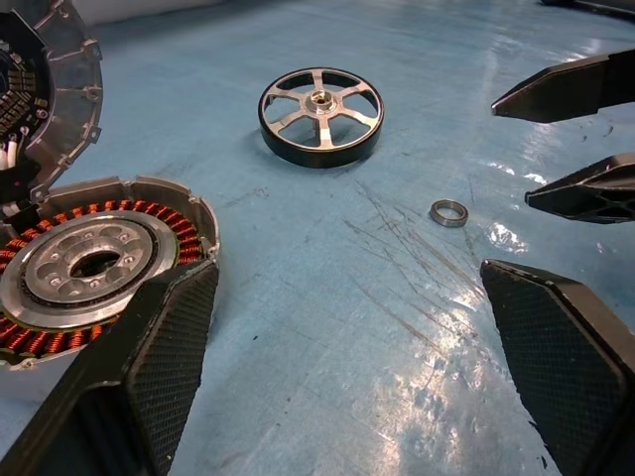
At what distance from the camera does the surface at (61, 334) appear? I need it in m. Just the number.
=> 0.13
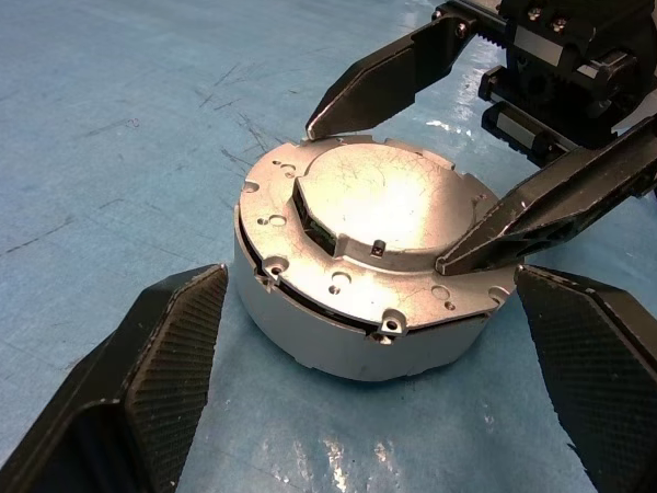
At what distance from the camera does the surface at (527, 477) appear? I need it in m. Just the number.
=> 0.12
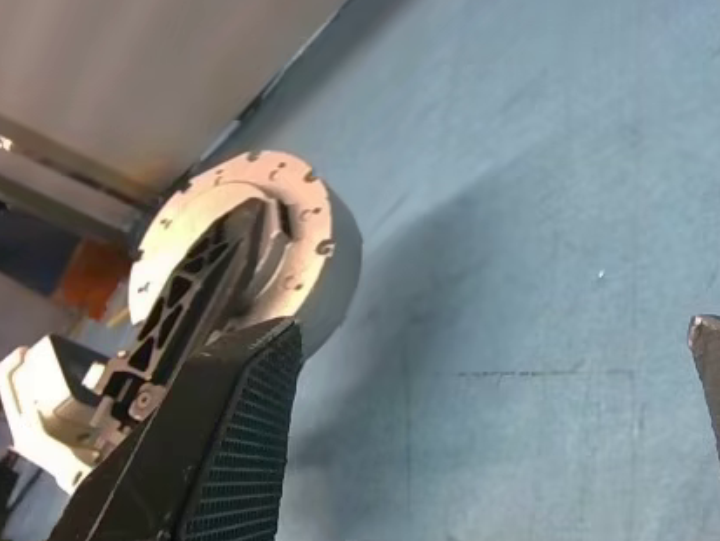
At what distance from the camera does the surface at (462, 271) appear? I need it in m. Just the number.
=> 0.29
